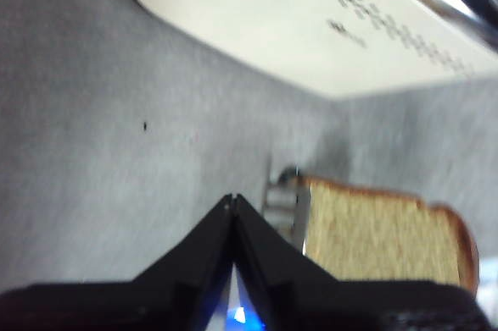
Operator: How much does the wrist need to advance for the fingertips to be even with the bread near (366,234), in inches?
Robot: approximately 5.6 in
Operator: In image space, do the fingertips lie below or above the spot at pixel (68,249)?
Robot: above
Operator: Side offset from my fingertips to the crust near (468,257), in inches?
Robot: 6.0 in right
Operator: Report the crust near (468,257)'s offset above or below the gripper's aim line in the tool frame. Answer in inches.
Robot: 3.7 in down
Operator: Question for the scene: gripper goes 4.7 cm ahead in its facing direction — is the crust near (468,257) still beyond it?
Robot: yep
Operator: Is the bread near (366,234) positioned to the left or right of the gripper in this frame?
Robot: right
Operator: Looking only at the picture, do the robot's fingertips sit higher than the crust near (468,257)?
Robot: yep
